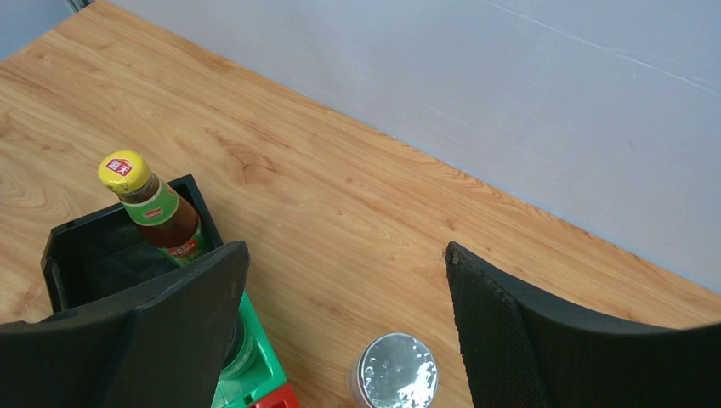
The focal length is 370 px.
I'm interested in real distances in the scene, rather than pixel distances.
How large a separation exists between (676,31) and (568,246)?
0.28m

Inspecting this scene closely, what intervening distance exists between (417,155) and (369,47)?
16.9cm

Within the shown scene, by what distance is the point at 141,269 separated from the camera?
425 mm

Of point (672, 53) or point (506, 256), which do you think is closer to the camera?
point (672, 53)

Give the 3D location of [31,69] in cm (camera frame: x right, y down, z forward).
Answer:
(-49.5, -20.1, 55.0)

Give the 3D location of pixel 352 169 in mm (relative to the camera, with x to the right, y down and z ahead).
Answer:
(-6, -45, 515)

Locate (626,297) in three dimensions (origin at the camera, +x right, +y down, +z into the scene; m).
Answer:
(0.341, 0.122, 0.458)

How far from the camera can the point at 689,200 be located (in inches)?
15.28

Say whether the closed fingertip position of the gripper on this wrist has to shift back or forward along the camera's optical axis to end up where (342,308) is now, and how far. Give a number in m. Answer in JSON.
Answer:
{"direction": "forward", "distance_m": 0.275}

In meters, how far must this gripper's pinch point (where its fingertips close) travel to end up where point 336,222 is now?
0.33

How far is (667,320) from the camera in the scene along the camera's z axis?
44.9 cm

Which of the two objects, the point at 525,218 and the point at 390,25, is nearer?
the point at 390,25

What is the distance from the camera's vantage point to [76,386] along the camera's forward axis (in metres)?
0.06

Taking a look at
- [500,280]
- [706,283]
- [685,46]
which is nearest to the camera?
[500,280]

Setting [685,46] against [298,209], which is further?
[298,209]

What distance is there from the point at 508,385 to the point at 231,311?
9.4 centimetres

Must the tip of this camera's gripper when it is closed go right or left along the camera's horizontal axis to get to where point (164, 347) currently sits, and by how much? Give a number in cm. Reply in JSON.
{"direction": "left", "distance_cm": 4.1}

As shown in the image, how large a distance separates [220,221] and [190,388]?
0.38 metres

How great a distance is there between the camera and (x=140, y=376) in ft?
0.26

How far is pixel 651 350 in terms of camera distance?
0.04m

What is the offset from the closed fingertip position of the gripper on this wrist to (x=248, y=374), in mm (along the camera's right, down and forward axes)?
(-93, 139, 184)

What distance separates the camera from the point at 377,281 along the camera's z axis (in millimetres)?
443

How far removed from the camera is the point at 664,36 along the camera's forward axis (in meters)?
0.29

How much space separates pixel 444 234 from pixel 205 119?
1.242 ft

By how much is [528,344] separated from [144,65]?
2.187ft

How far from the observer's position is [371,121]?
54.5cm

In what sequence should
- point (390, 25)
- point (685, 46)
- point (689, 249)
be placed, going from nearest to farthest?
point (685, 46) → point (390, 25) → point (689, 249)
